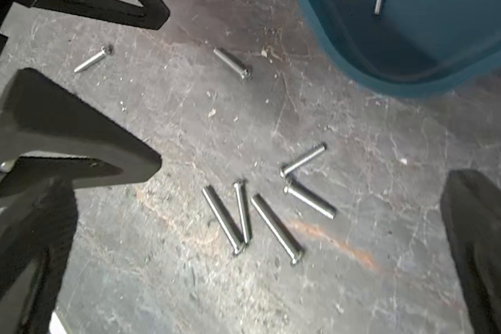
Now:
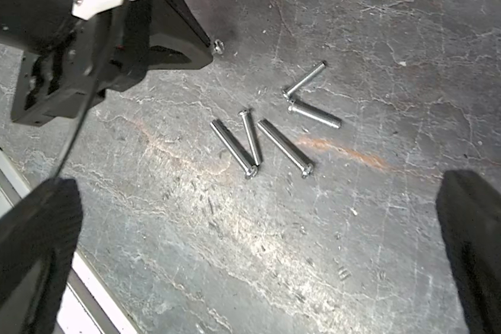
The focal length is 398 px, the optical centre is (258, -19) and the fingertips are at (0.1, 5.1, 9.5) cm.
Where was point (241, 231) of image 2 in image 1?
[222, 309]
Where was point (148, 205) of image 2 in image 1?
[128, 263]
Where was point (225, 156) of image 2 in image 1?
[213, 226]
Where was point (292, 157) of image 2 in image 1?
[282, 241]
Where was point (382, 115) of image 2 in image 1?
[378, 211]
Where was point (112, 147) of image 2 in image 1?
[98, 194]
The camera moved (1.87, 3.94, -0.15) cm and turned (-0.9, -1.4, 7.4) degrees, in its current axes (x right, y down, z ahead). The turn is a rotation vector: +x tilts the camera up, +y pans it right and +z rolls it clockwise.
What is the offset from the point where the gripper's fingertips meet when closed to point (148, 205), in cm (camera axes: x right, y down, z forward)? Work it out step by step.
Match in image 1: (128, 263)
Lens distortion: small
Corrected for the turn = (128, 263) rotated by (0.9, 1.4, -7.4) degrees = (176, 265)
Disparity in y = 265 - 205 = 60 px
Pixels from centre = 265 - (-19) = 284 px
Depth = (focal length * move down - pixels from centre * move ahead) / disparity = (398 * 3.94 - 284 * (-0.15)) / 60 = (1568.12 - (-42.6)) / 60 = 1610.72 / 60 = 26.8 cm
Right of the camera: about -7.5 cm
Down from the camera: about 14.1 cm
Offset = (right, down, depth) - fingertips = (-7.5, 14.1, 26.8) - (0.1, 5.1, 9.5) = (-7.6, 9.0, 17.3) cm
If I closed now, would that point be between the fingertips? no
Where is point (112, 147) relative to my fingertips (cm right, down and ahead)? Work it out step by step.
Match in image 1: (98, 194)
Lens distortion: small
Corrected for the turn = (98, 194) rotated by (0.9, 1.4, -7.4) degrees = (138, 202)
Disparity in y = 202 - 147 = 55 px
Pixels from centre = 202 - (-19) = 221 px
Depth = (focal length * move down - pixels from centre * move ahead) / disparity = (398 * 3.94 - 221 * (-0.15)) / 55 = (1568.12 - (-33.15)) / 55 = 1601.27 / 55 = 29.1 cm
Right of the camera: about -10.7 cm
Down from the camera: about 11.3 cm
Offset = (right, down, depth) - fingertips = (-10.7, 11.3, 29.1) - (0.1, 5.1, 9.5) = (-10.8, 6.2, 19.6) cm
If I closed now, would that point be between the fingertips? no
